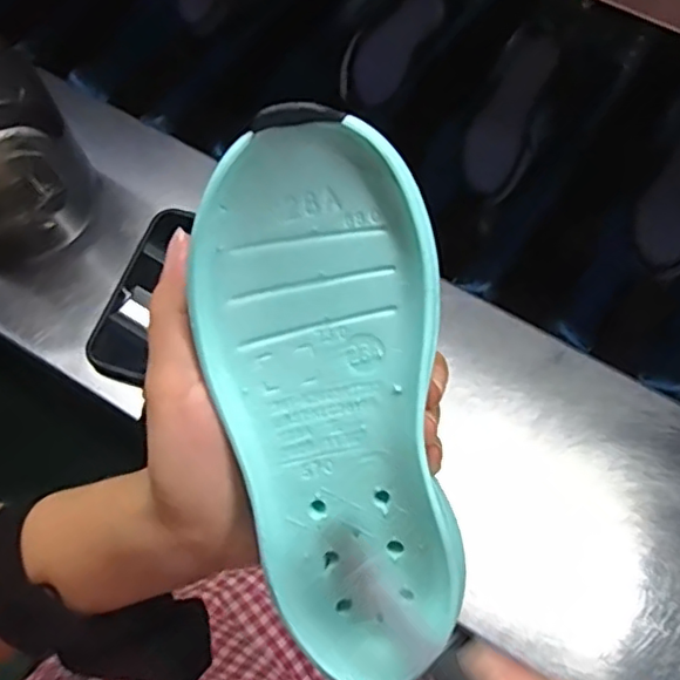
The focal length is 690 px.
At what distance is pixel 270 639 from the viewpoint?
493mm

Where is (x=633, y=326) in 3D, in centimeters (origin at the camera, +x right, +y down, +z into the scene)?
(28.2, -1.3, 64.7)

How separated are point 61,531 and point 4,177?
1.442 feet

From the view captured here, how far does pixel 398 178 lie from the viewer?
0.211m

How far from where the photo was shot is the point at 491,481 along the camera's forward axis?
0.527m

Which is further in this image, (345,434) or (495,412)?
(495,412)

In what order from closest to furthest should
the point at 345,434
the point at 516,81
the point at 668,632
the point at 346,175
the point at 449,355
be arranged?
the point at 346,175 < the point at 345,434 < the point at 668,632 < the point at 449,355 < the point at 516,81

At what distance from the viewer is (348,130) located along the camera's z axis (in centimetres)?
20.2

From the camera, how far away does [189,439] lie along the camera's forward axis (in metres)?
0.236

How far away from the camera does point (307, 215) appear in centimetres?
22.2

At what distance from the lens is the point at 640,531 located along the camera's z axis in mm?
506

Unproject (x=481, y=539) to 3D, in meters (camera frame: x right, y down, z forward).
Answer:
(0.104, 0.147, 0.507)

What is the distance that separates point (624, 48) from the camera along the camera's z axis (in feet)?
2.531

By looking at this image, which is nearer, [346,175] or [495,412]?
[346,175]

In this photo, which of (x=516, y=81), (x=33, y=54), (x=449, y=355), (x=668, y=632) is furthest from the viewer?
(x=33, y=54)

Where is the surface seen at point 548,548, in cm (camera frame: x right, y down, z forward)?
(15.3, 15.3, 50.3)

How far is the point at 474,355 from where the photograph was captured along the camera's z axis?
0.568 m

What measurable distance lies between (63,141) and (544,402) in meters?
0.472

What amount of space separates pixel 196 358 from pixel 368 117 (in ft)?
1.780

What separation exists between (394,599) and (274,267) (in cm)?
12.9

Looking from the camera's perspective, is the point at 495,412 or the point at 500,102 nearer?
the point at 495,412

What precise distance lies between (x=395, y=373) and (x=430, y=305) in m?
0.027

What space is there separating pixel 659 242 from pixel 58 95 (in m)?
0.601
